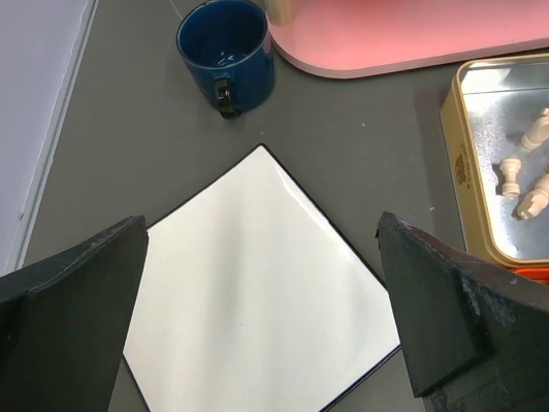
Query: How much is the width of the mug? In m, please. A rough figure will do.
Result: 0.08 m
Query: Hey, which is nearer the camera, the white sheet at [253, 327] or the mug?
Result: the white sheet
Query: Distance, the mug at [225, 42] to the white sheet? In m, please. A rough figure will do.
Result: 0.29 m
